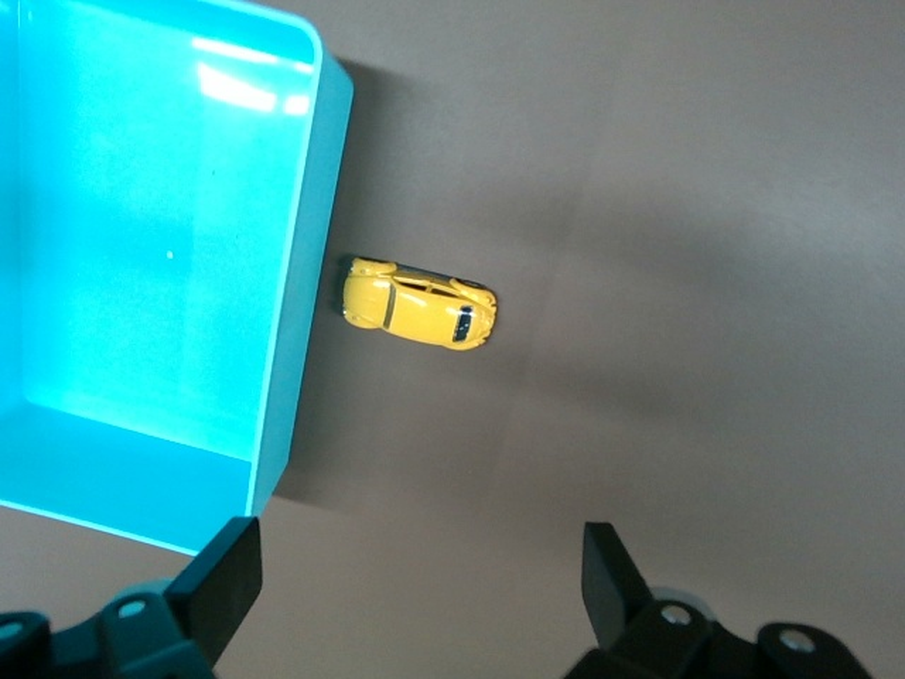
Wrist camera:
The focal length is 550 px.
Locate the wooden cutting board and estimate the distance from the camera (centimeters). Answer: This image doesn't seem to have a wooden cutting board in it.
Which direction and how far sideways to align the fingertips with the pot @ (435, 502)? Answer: This image doesn't seem to have a pot in it.
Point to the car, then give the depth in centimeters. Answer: (419, 306), 36.3 cm
